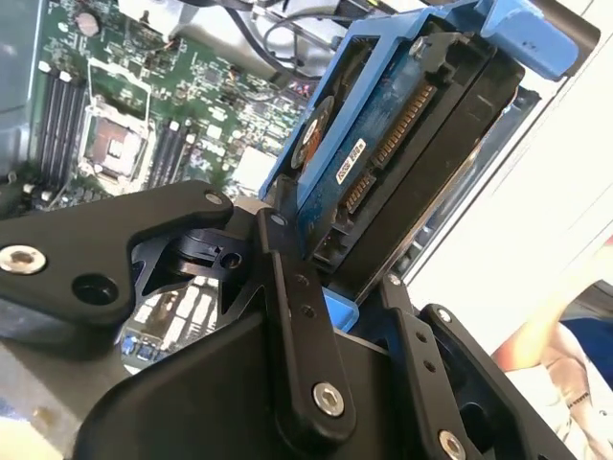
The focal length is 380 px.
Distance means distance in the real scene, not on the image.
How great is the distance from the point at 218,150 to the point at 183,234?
0.361 meters

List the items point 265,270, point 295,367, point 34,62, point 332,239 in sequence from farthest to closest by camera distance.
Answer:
point 34,62
point 332,239
point 265,270
point 295,367

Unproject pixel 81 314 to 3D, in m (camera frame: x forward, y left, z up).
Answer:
(0.061, 0.036, -0.014)

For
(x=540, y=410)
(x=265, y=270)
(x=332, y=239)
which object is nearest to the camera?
(x=265, y=270)

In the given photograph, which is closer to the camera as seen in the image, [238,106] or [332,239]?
[332,239]

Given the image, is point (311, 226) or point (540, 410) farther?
point (540, 410)

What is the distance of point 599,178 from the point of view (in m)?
0.473

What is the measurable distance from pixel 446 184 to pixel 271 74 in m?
0.351

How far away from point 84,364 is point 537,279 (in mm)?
632

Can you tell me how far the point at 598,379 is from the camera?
2.627ft

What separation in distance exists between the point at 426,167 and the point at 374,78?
0.040 m

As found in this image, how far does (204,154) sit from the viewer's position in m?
0.444

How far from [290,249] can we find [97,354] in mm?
53

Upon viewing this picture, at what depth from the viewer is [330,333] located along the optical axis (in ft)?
0.265

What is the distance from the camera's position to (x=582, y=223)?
1.669 ft

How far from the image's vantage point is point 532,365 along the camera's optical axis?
78.1cm

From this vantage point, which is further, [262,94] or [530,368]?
[530,368]

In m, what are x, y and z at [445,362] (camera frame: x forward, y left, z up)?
(0.106, -0.040, -0.038)

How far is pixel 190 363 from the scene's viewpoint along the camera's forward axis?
67 millimetres

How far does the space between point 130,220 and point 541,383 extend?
935mm

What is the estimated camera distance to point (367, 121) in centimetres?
11.9

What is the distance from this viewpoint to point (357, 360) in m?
0.087

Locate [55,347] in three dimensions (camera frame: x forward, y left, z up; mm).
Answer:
(62, 41, -20)
